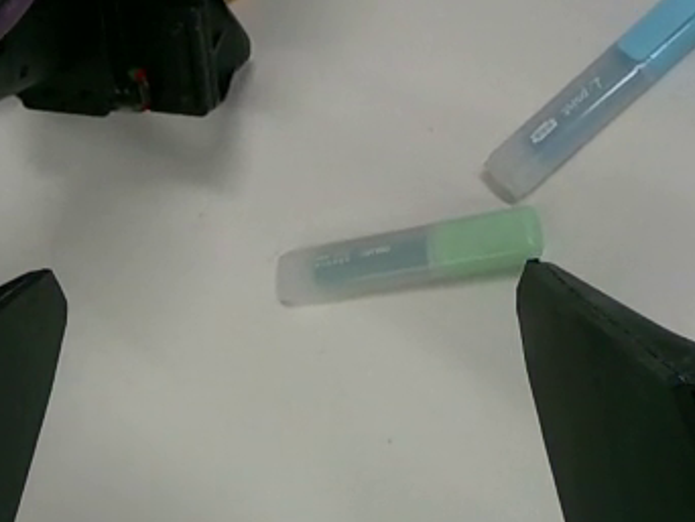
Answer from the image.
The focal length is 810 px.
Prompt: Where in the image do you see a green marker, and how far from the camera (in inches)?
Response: x=409, y=252, 13 in

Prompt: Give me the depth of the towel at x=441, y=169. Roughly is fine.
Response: No towel in this image

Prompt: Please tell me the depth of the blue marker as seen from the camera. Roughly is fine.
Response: About 13 in

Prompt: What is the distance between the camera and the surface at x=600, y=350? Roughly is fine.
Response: About 4 in

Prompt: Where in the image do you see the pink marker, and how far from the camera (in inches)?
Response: Can't see any pink marker

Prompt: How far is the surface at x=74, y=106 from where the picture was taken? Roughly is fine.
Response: About 14 in

